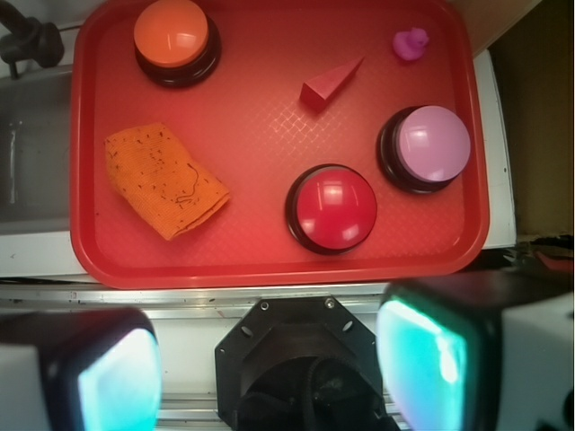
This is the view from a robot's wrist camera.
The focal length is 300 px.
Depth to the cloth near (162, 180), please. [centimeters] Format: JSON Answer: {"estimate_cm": 24.5}
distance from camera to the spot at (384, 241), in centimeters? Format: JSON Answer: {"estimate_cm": 28.4}
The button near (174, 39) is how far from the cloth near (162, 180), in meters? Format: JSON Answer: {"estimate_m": 0.129}
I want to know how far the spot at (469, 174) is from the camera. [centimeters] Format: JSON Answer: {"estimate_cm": 28.3}
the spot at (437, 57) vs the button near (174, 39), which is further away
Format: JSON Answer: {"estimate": "spot at (437, 57)"}
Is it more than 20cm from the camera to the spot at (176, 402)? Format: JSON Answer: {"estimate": true}
